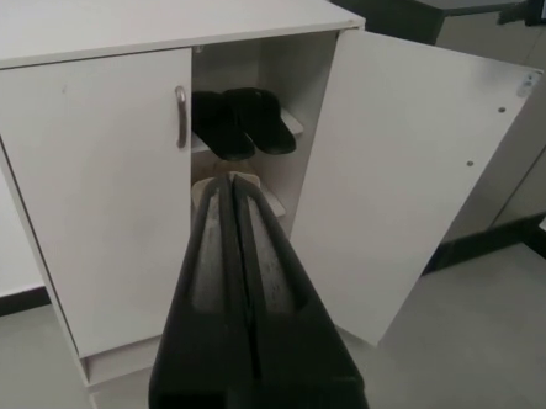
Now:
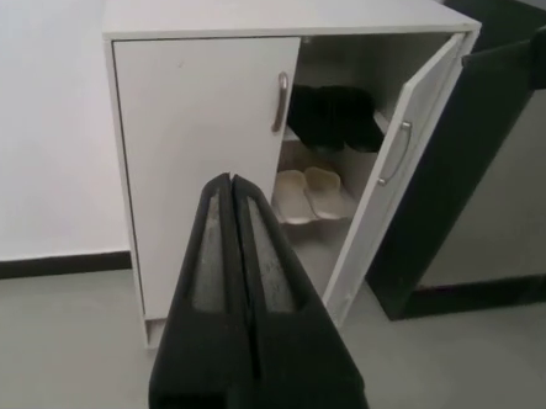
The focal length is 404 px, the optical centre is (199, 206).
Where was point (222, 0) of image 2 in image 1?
[105, 13]
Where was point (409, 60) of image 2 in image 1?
[306, 58]
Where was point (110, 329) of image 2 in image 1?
[44, 372]
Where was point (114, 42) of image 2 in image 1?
out of view
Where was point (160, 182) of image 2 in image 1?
[67, 216]
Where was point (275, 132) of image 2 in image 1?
[181, 147]
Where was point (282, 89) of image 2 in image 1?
[181, 102]
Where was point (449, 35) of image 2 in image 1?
[337, 31]
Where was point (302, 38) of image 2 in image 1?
[193, 49]
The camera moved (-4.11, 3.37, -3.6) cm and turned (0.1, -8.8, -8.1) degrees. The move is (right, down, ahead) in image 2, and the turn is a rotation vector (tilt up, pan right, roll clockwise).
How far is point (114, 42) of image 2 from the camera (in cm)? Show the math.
In image 1: out of view, so can't triangulate
Depth by eye ~ 50.5 cm
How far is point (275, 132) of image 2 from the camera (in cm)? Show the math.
In image 1: (181, 147)
Lens distortion: small
With the camera's turn undone = (181, 147) rotated by (-0.1, 8.8, 8.1) degrees = (252, 150)
Disparity in x = 252 - 275 = -23 px
Pixels from centre = 252 - 199 = 53 px
Depth = (focal length * move right - pixels from centre * move ahead) / disparity = (404 * (-4.11) - 53 * (-3.6)) / (-23) = (-1660.44 - (-190.8)) / (-23) = -1469.64 / (-23) = 63.9 cm
